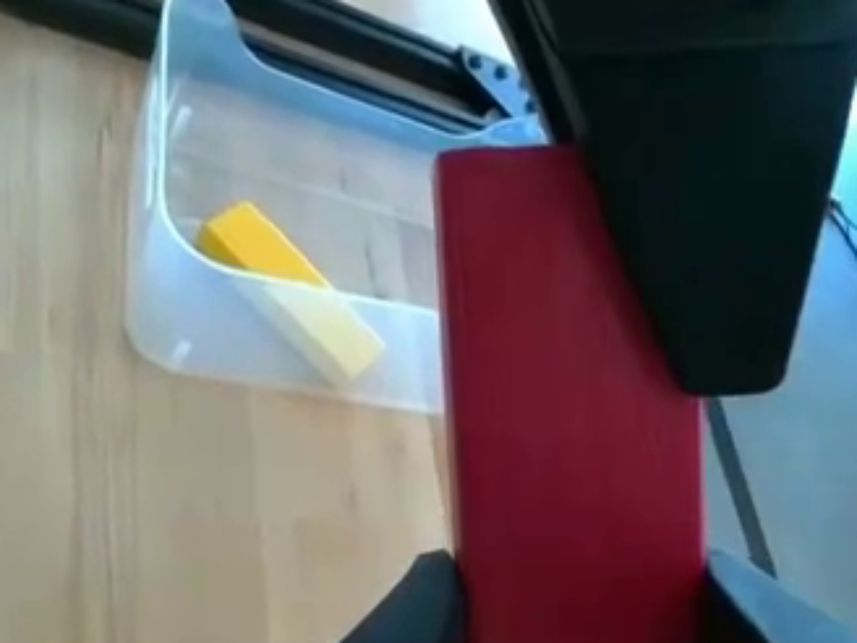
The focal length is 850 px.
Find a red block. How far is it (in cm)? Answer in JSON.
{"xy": [576, 424], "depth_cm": 9.2}
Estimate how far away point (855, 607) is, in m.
2.110
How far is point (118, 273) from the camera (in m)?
0.351
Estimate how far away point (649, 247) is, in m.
0.087
